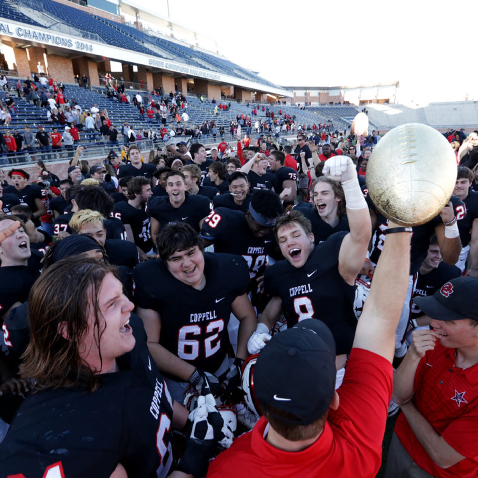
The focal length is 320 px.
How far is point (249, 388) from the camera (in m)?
1.989
